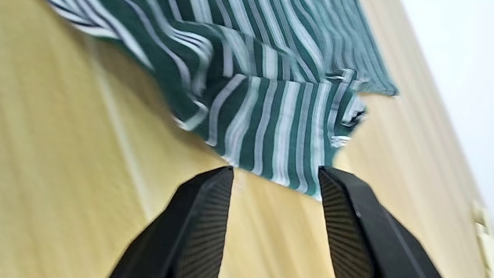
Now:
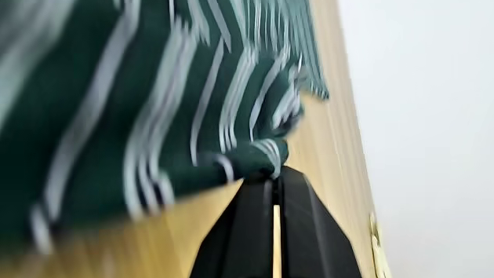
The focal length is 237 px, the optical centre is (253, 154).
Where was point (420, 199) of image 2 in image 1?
out of view
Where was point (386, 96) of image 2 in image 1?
[482, 59]
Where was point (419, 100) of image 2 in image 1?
out of view
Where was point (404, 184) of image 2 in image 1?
out of view
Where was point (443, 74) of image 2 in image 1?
out of view
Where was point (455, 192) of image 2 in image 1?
out of view
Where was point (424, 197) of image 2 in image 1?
out of view
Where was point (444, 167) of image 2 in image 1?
out of view
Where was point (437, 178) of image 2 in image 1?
out of view
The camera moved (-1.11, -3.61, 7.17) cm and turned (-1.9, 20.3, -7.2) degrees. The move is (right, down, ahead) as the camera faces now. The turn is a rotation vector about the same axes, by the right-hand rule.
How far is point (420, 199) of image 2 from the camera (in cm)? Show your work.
Match in image 1: out of view, so can't triangulate
Estimated depth ≈ 65.8 cm
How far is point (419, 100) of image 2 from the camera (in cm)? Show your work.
Match in image 1: out of view, so can't triangulate
Estimated depth ≈ 60.8 cm
